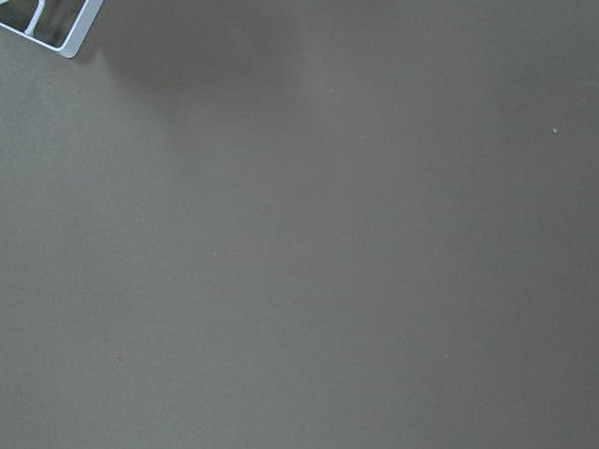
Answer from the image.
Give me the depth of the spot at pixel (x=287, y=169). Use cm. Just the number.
35.8
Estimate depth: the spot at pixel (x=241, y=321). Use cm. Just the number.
35.7
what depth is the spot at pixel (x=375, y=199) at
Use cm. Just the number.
35.0
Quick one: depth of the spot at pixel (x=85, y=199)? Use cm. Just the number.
37.3
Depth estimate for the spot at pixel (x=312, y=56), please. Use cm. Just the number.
35.9
